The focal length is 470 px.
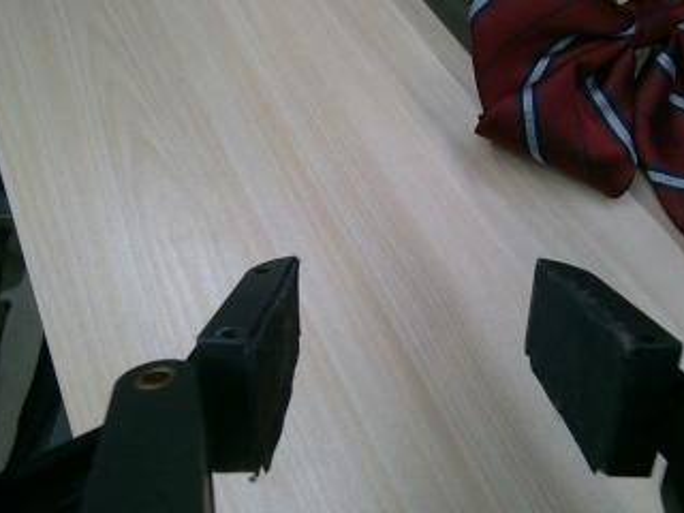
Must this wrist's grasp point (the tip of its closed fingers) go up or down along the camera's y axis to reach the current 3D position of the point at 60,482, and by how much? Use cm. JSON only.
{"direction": "down", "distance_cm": 2.3}

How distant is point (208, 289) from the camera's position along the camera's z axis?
0.664 ft

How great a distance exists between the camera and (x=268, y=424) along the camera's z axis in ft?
0.27

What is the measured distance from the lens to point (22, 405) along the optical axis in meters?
0.27

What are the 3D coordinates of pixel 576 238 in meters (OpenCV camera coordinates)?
(0.095, -0.007, 0.182)

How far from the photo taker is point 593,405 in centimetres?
7.7

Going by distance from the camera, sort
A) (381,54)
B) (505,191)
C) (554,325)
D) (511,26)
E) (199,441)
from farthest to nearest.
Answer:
(381,54), (505,191), (511,26), (554,325), (199,441)

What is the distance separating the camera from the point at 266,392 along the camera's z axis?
80 millimetres

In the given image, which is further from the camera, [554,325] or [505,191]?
[505,191]

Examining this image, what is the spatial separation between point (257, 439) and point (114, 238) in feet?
0.57

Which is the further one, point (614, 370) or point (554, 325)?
point (554, 325)

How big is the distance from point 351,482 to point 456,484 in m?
0.04

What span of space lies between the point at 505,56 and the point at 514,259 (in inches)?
3.07

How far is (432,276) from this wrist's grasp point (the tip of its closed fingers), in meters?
0.08

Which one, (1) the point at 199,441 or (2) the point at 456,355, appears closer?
(1) the point at 199,441

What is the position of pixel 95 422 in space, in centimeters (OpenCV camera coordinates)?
(-10.0, 6.7, 19.2)

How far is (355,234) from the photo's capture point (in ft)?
0.65

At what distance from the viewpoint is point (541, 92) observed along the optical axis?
0.17 m

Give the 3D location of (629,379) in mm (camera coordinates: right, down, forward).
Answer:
(44, 19, 68)

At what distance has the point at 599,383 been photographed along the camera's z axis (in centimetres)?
7.4

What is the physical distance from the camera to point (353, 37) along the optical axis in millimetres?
230

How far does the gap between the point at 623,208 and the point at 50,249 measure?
0.25 meters

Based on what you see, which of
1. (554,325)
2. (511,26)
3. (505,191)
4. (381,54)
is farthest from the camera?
(381,54)

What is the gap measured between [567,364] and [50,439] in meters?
0.29

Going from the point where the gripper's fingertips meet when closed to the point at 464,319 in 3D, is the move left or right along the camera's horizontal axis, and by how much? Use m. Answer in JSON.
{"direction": "right", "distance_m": 0.033}

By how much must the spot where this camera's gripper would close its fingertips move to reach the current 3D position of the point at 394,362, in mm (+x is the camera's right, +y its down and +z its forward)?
(5, 33, 68)

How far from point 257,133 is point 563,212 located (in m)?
0.14
